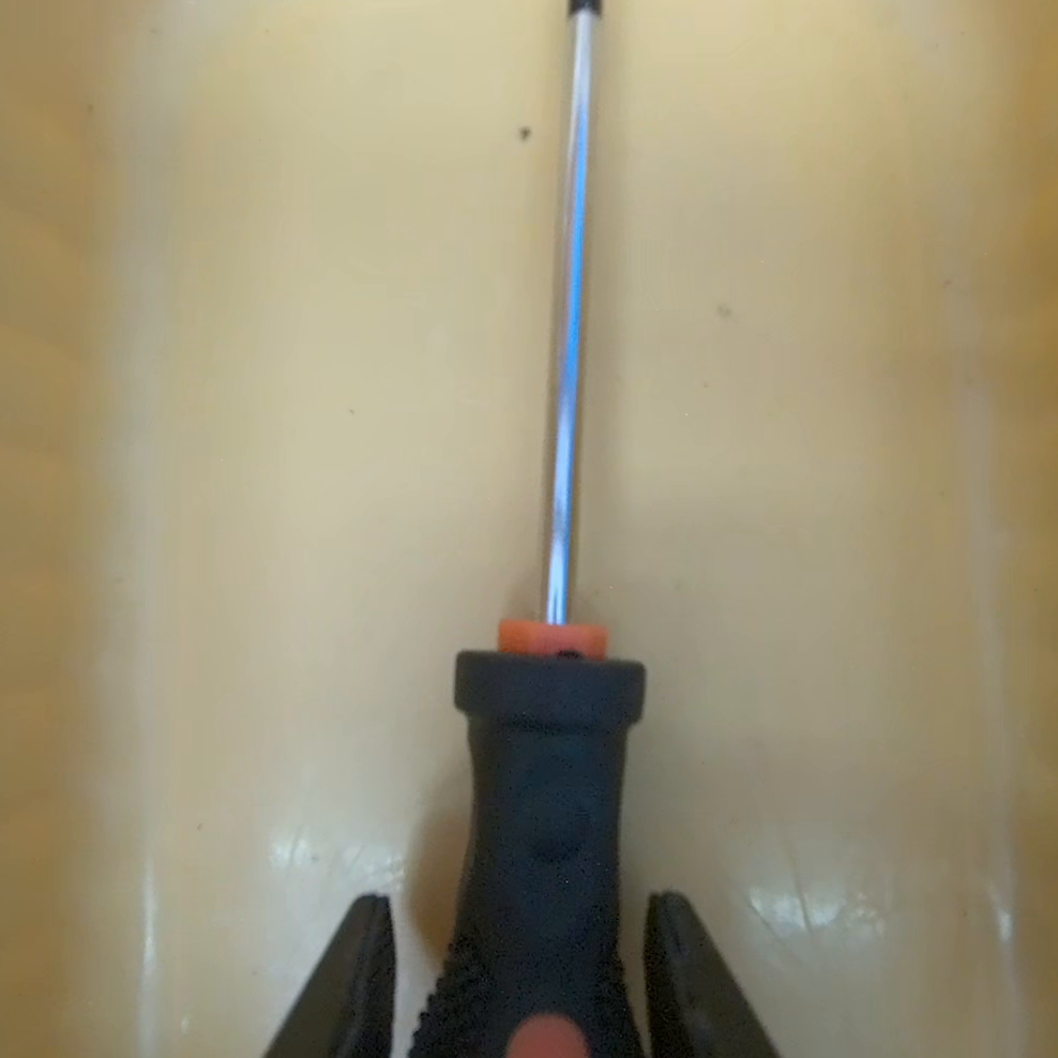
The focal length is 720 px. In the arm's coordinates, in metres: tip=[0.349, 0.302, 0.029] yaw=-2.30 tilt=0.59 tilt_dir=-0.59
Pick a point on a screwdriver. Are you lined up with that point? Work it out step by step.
Screwdriver: pixel (548, 788)
Spot straight below the gripper: (532, 935)
Error right in the image ≈ 0.003 m
Error up in the image ≈ 0.020 m
Image right, in the arm's axes = (cos(yaw), sin(yaw)) = (cos(-2.30), sin(-2.30)) = (-0.666, -0.746)
Image up, in the arm's axes = (-sin(yaw), cos(yaw)) = (0.746, -0.666)
Move = error right × image right + error up × image up = 0.003 × (-0.666, -0.746) + 0.020 × (0.746, -0.666) = (0.013, -0.016) m
New position = tip + move = (0.349, 0.302) + (0.013, -0.016) = (0.362, 0.286) m
Distance to move = √(0.013² + (-0.016)²) = 0.021 m
Lined up (within 0.02 m)? 0.021 ≥ 0.02, so no
